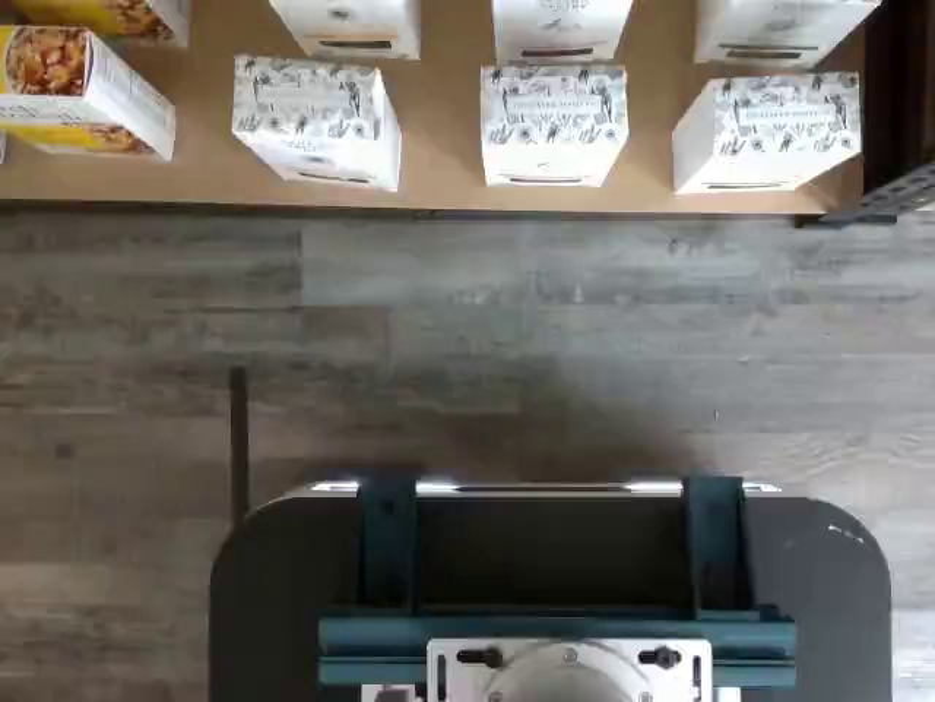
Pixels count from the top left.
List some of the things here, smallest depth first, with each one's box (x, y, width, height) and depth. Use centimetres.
1. yellow and white food box: [0, 25, 175, 136]; 72.8 cm
2. white patterned box: [672, 73, 190, 122]; 73.1 cm
3. white patterned box: [481, 66, 147, 121]; 73.8 cm
4. white patterned box: [232, 56, 170, 136]; 74.0 cm

